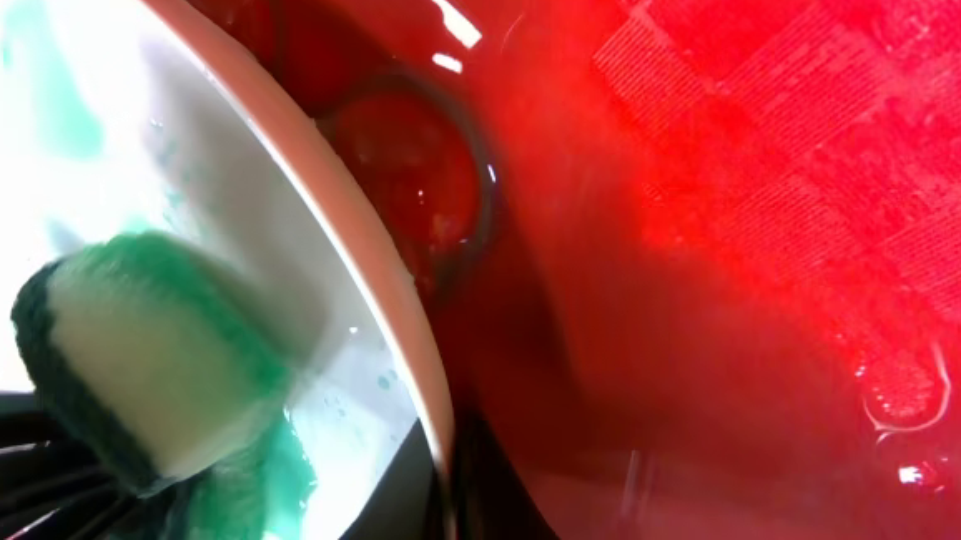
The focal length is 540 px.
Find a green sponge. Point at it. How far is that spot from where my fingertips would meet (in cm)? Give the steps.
Where the fingertips would meet: pixel (449, 436), depth ≈ 9.5 cm
Green sponge: pixel (158, 373), depth ≈ 9.6 cm
Forward = object depth - fingertip depth = 9.6 - 9.5 = 0.1 cm
Right of the fingertips ≈ -5.2 cm
Down from the fingertips ≈ -1.1 cm
Distance = sqrt(forward^2 + right^2 + down^2) = sqrt(0.1^2 + (-5.2)^2 + (-1.1)^2) = 5.3 cm
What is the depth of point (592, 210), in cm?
7.5
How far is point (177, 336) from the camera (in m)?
0.100
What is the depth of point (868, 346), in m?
0.066
